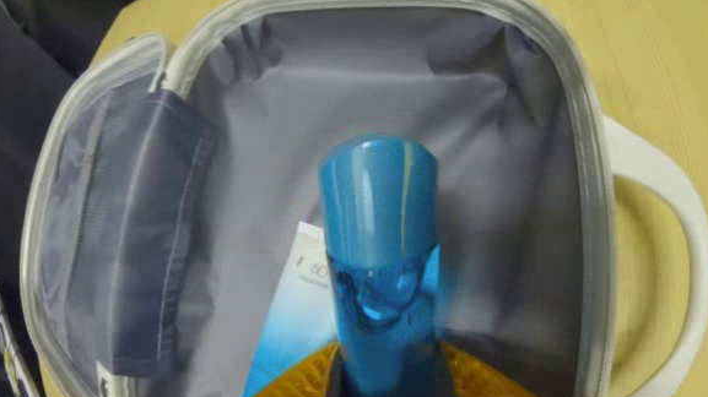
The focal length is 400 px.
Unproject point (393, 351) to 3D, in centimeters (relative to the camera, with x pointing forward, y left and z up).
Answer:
(11.8, -1.2, -5.4)

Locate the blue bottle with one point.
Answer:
[379,250]

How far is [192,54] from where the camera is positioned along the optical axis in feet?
0.723

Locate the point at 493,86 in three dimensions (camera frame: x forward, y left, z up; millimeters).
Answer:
(208, -78, 72)

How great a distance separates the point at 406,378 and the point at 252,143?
0.190m

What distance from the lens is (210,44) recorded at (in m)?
0.224

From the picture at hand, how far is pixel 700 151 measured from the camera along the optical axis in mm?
203

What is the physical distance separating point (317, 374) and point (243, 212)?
14.6cm

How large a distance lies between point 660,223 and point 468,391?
0.189 metres

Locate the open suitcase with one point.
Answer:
[584, 129]

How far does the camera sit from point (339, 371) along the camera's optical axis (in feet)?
0.404

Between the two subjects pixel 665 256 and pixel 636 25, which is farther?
pixel 636 25

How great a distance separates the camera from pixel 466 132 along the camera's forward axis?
0.212 meters

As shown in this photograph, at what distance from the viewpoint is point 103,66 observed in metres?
0.290

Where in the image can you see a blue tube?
[382, 199]

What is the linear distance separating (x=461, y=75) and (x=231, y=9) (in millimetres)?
151

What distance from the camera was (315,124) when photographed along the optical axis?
246mm

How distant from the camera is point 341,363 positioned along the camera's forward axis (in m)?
0.128

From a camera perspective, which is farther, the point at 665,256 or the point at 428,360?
the point at 665,256
